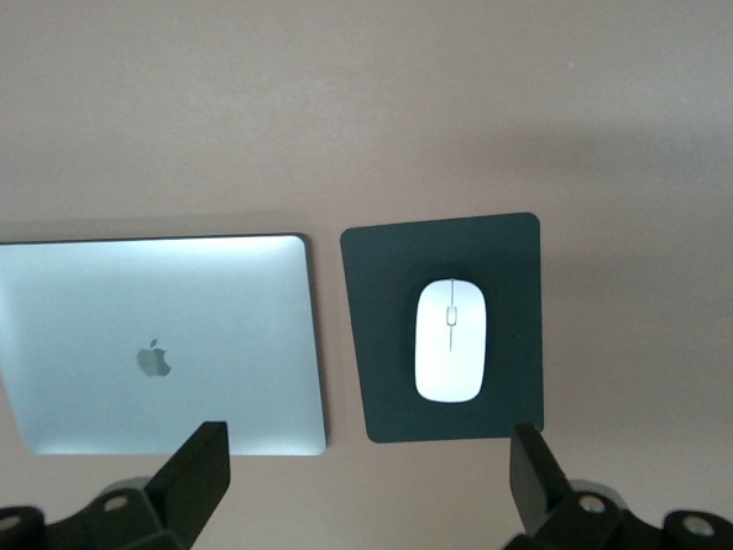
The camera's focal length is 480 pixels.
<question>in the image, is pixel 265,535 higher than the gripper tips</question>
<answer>no</answer>
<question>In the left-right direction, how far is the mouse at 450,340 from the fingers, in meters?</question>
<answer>0.052 to the right</answer>
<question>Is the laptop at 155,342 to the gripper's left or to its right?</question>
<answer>left</answer>
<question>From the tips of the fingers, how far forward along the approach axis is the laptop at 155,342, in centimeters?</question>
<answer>26.1</answer>
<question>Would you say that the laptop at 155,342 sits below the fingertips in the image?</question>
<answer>no</answer>
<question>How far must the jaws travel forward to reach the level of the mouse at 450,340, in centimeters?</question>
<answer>22.8</answer>
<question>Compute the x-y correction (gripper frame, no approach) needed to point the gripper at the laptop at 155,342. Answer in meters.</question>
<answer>0.209 to the left, 0.029 down</answer>
